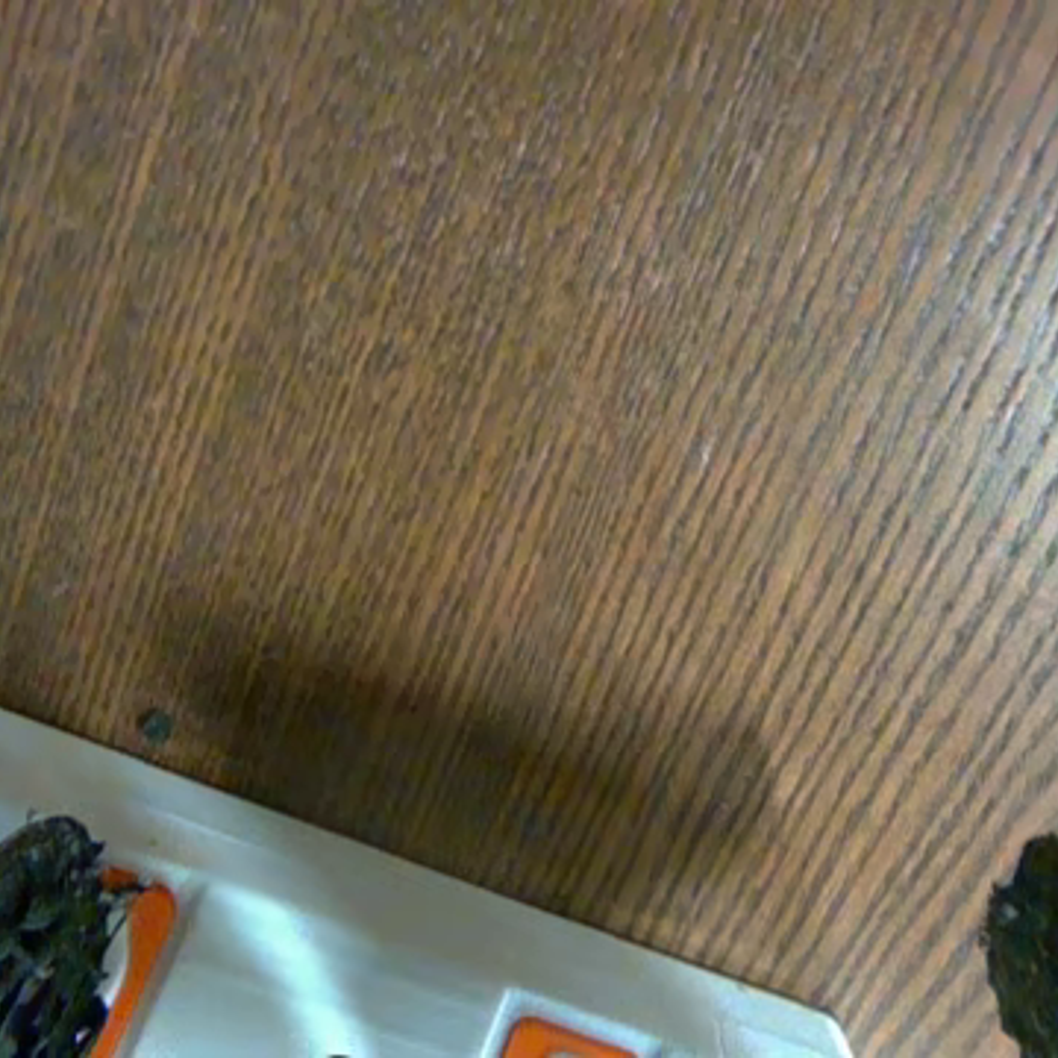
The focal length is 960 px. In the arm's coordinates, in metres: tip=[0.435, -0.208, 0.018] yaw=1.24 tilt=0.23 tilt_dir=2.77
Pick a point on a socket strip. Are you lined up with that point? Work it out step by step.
Socket strip: pixel (333, 912)
Where the gripper would land: (556, 761)
Offset right in the picture ≈ -0.024 m
Offset up in the picture ≈ -0.009 m
Picture right, in the arm's axes = (cos(yaw), sin(yaw)) = (cos(1.24), sin(1.24)) = (0.325, 0.946)
Picture up, in the arm's axes = (-sin(yaw), cos(yaw)) = (-0.946, 0.325)
Move = offset right × picture right + offset up × picture up = -0.024 × (0.325, 0.946) + (-0.009) × (-0.946, 0.325) = (0.001, -0.026) m
New position = tip + move = (0.435, -0.208) + (0.001, -0.026) = (0.436, -0.234) m
Length of the move = √(0.001² + (-0.026)²) = 0.026 m
Lined up (within 0.02 m)? 0.026 ≥ 0.02, so no
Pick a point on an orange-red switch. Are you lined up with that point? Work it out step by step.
Orange-red switch: pixel (145, 947)
Where the gripper would land: (556, 761)
Offset right in the picture ≈ -0.043 m
Offset up in the picture ≈ -0.011 m
Picture right, in the arm's axes = (cos(yaw), sin(yaw)) = (cos(1.24), sin(1.24)) = (0.325, 0.946)
Picture up, in the arm's axes = (-sin(yaw), cos(yaw)) = (-0.946, 0.325)
Move = offset right × picture right + offset up × picture up = -0.043 × (0.325, 0.946) + (-0.011) × (-0.946, 0.325) = (-0.004, -0.044) m
New position = tip + move = (0.435, -0.208) + (-0.004, -0.044) = (0.431, -0.252) m
Length of the move = √((-0.004)² + (-0.044)²) = 0.044 m
Lined up (within 0.02 m)? 0.044 ≥ 0.02, so no
